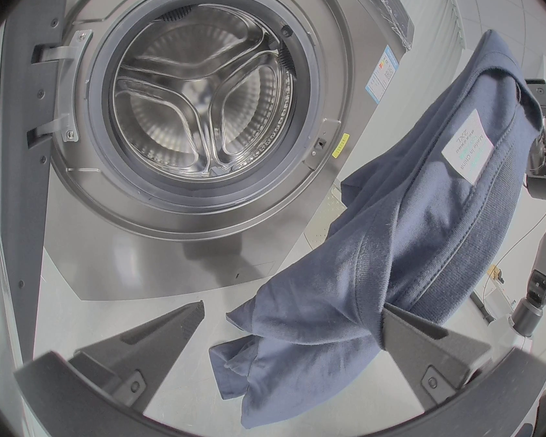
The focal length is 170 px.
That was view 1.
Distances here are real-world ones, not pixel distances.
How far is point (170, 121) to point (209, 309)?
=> roughly 52.2 centimetres
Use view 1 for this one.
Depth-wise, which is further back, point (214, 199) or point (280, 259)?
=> Point (280, 259) is the farther one.
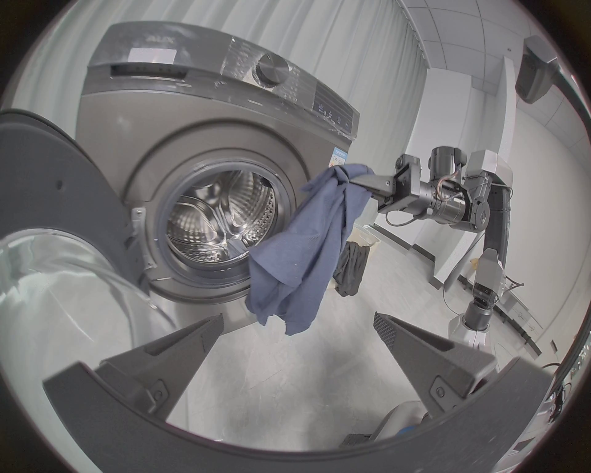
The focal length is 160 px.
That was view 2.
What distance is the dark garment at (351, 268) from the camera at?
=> Roughly 78.8 centimetres.
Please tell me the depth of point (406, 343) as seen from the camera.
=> Estimated at 6.0 centimetres.
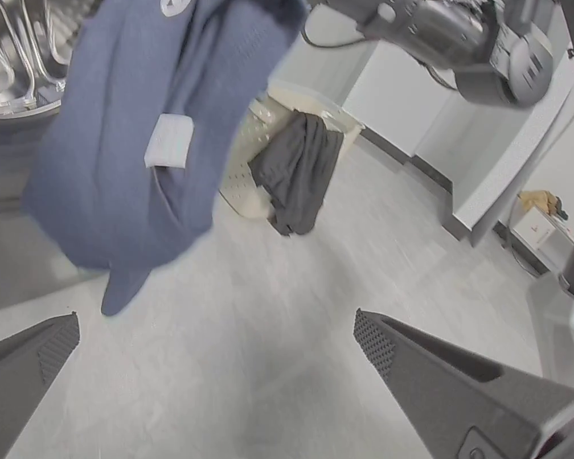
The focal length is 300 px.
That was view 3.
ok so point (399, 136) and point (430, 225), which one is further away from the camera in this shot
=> Point (399, 136), I'd say.
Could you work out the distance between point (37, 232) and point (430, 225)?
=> ~175.4 centimetres
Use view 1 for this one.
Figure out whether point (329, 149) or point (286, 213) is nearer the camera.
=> The nearer one is point (329, 149).
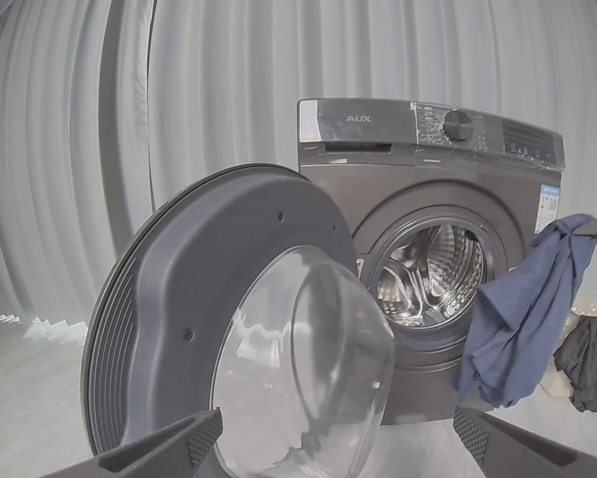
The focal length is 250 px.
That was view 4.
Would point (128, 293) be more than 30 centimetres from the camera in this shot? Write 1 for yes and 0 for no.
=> 0
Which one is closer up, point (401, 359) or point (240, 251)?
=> It looks like point (240, 251) is nearer.
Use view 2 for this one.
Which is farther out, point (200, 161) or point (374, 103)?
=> I think point (374, 103).
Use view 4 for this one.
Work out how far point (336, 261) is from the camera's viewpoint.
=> Depth: 34.6 centimetres.
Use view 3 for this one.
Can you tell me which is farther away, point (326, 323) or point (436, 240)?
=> Point (436, 240) is more distant.
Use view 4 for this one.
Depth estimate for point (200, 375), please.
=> Estimated at 14.8 centimetres.
